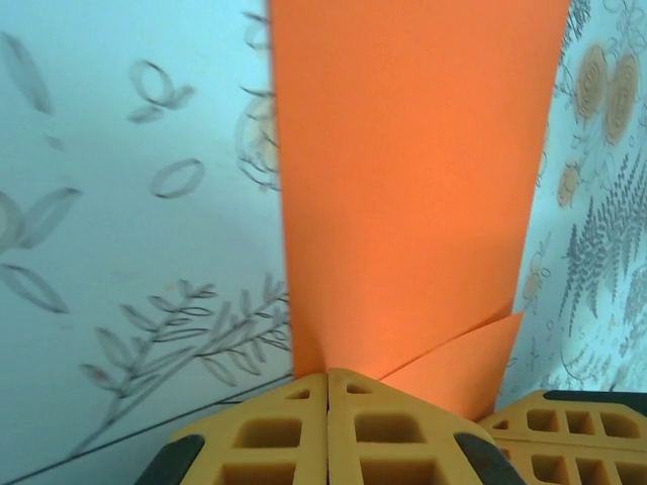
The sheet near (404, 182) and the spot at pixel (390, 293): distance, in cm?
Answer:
That's roughly 2.9 centimetres.
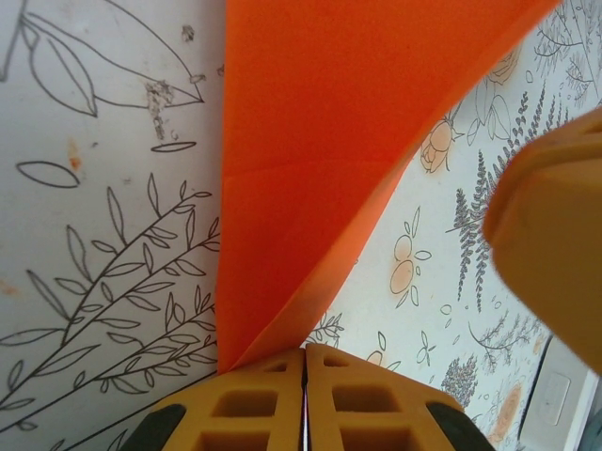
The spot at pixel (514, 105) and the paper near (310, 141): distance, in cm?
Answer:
That's roughly 12.7 centimetres.
